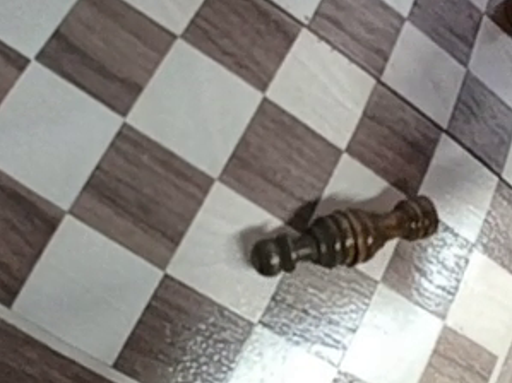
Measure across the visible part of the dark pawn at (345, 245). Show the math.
Real span ≈ 1.6 cm
Edge pixels: (339, 210), (349, 266)
Span in the image = √((349 − 339)² + (266 − 210)²) = 57 px
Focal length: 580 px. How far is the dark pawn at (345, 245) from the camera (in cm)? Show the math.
Depth = focal length × real span ÷ span in the image = 580 × 1.6 ÷ 57 = 16.3 cm
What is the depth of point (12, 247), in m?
0.141
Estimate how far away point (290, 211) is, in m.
0.168
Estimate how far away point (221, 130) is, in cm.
16.5
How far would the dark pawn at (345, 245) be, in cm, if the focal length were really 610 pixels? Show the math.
Depth = focal length × real span ÷ span in the image = 610 × 1.6 ÷ 57 = 17.1 cm
